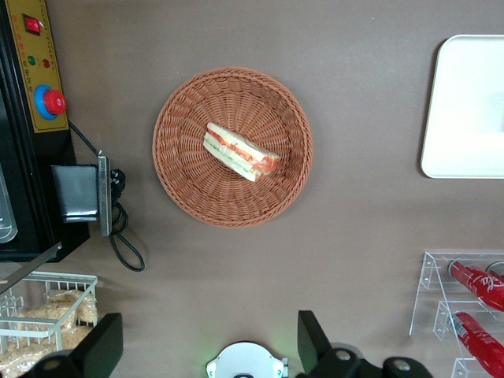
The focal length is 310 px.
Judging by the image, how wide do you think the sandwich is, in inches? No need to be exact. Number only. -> 2
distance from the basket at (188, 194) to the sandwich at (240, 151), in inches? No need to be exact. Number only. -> 6
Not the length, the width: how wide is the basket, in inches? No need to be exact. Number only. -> 12
